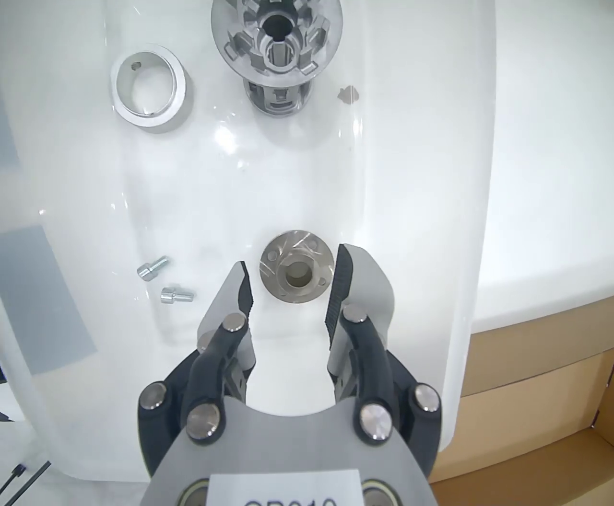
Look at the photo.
Input: The toothed hub located at (276, 43) is how far from the camera, in cm? Leave out the unit.
Output: 9.7
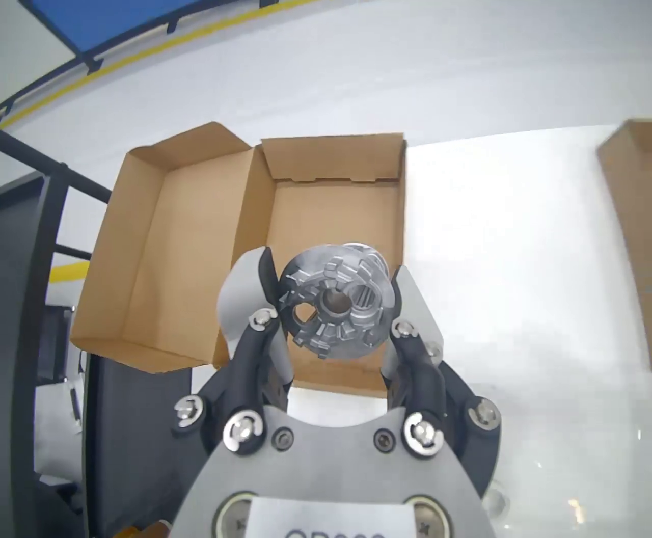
Input: The surface at (446, 102) is how far from the camera, in cm? Leave out the unit.
Output: 95.0
